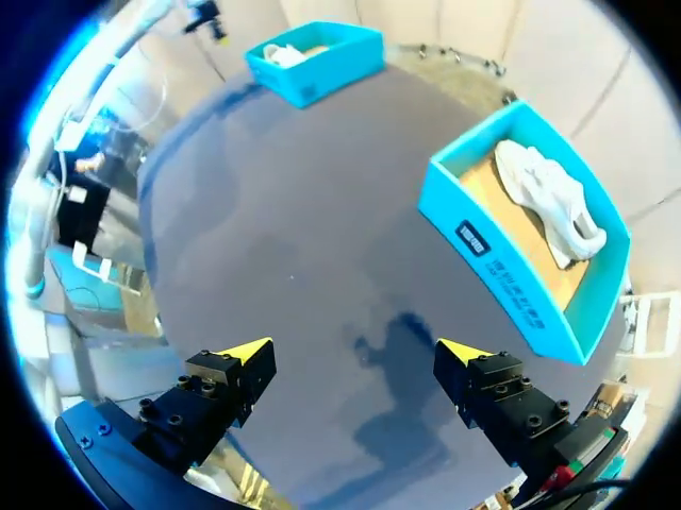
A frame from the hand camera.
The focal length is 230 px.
<question>Report the depth value at the spot at pixel (258, 149).</question>
<answer>0.465 m.</answer>
<question>From the camera's point of view, is the spot at pixel (295, 389) or the spot at pixel (487, 120) farther away?</question>
<answer>The spot at pixel (295, 389).</answer>
<question>From the camera, how far is the spot at pixel (457, 98)?</question>
<answer>0.430 m.</answer>
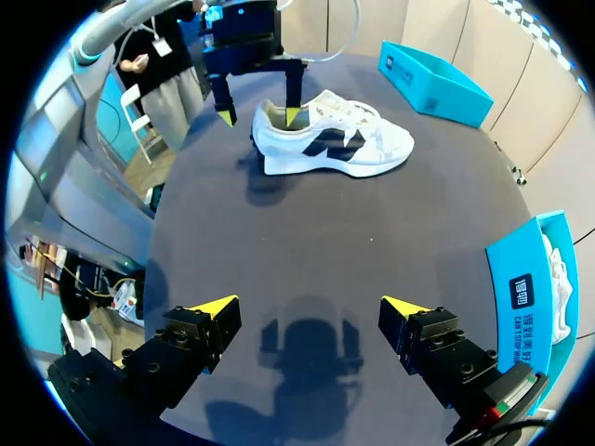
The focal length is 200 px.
<question>Report the depth value at the white shoe at (336, 144).</question>
<answer>0.275 m.</answer>
<question>From the camera's point of view, is the spot at pixel (176, 144) or the spot at pixel (333, 112) farther away?</question>
<answer>The spot at pixel (176, 144).</answer>
<question>From the camera, how far is the spot at pixel (195, 139)?</question>
<answer>0.390 m.</answer>
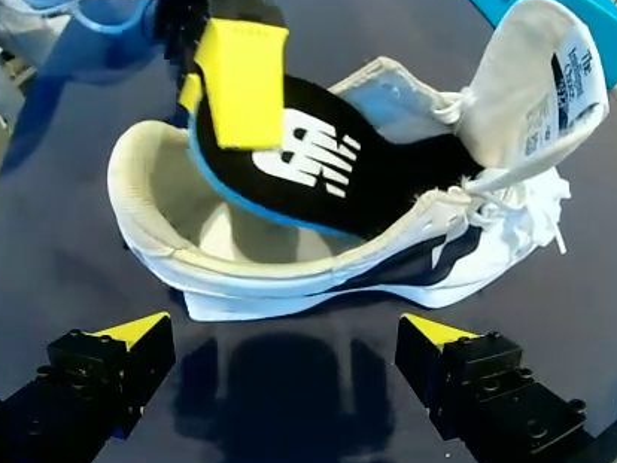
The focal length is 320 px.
<question>Report the depth value at the white shoe at (280, 271).</question>
<answer>0.114 m.</answer>
<question>From the camera's point of view, is the spot at pixel (334, 9) or the spot at pixel (17, 183) farther away?</question>
<answer>The spot at pixel (334, 9).</answer>
<question>From the camera, how far is the spot at pixel (534, 302)?</question>
<answer>0.202 m.</answer>
